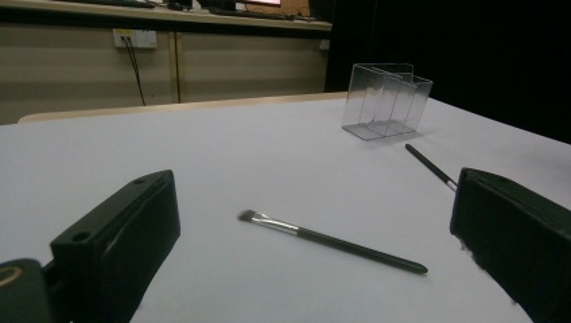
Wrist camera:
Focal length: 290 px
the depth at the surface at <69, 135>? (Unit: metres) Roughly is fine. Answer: 0.35
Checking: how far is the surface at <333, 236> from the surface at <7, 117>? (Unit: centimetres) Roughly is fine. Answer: 151
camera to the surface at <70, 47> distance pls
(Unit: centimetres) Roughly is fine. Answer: 118
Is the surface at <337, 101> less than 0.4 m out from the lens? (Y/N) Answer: N.
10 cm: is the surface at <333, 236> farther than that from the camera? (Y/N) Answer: Y.
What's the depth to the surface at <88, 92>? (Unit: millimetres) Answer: 1287
